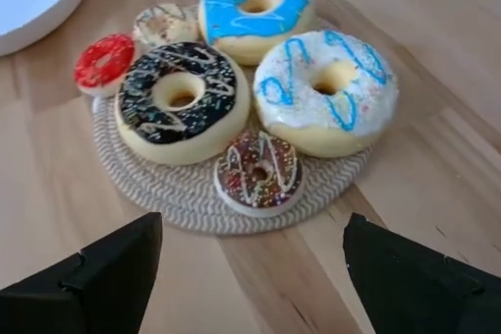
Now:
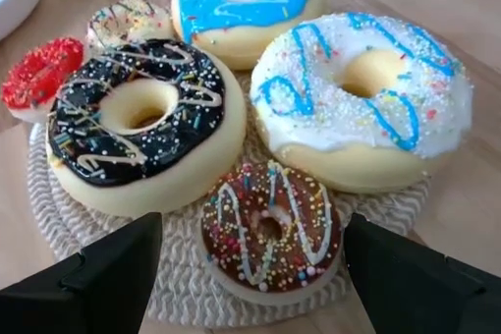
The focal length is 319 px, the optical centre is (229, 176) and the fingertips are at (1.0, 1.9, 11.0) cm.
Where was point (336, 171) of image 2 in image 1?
[304, 142]
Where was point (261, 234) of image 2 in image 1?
[254, 176]
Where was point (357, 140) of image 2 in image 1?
[317, 123]
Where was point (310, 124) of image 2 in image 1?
[290, 111]
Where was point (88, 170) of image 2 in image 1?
[148, 133]
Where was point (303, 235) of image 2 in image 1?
[279, 176]
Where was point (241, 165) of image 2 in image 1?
[242, 134]
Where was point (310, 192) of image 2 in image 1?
[285, 151]
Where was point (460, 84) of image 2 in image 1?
[388, 90]
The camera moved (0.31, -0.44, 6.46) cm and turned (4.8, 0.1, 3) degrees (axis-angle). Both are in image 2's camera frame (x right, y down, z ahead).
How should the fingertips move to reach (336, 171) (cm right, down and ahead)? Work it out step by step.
In image 1: (304, 142)
Lens distortion: small
Corrected for the turn = (304, 142) rotated by (-4.8, -0.1, -3) degrees = (302, 165)
Shift in x = 302 - 336 = -34 px
Pixels from centre = 302 - 229 = 73 px
Depth = (focal length · move right - pixels from centre · move ahead) / shift = (319 · 0.31 - 73 · 6.46) / (-34) = (98.89 - 471.58) / (-34) = -372.69 / (-34) = 11.0 cm
Right of the camera = (x - centre x) · depth / focal length = (336 - 229) · 11.0 / 319 = 3.7 cm
Down from the camera = (y - centre y) · depth / focal length = (171 - 176) · 11.0 / 319 = -0.2 cm
Offset = (right, down, depth) - fingertips = (3.7, -0.2, 11.0) - (1.0, 1.9, 11.0) = (2.7, -2.1, 0.0) cm
Is that point where the fingertips would close? no
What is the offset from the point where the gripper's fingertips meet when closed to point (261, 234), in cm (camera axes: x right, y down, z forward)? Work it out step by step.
In image 1: (254, 176)
Lens distortion: small
Corrected for the turn = (254, 176) rotated by (-4.8, -0.1, -3) degrees = (254, 201)
Shift in y = 201 - 234 = -33 px
Pixels from centre = 201 - 176 = 25 px
Depth = (focal length · move down - pixels from centre · move ahead) / shift = (319 · (-0.44) - 25 · 6.46) / (-33) = (-140.36 - 161.5) / (-33) = -301.86 / (-33) = 9.1 cm
Right of the camera = (x - centre x) · depth / focal length = (261 - 229) · 9.1 / 319 = 0.9 cm
Down from the camera = (y - centre y) · depth / focal length = (234 - 176) · 9.1 / 319 = 1.7 cm
Offset = (right, down, depth) - fingertips = (0.9, 1.7, 9.1) - (1.0, 1.9, 11.0) = (-0.1, -0.2, -1.9) cm
Is that point where the fingertips would close? yes
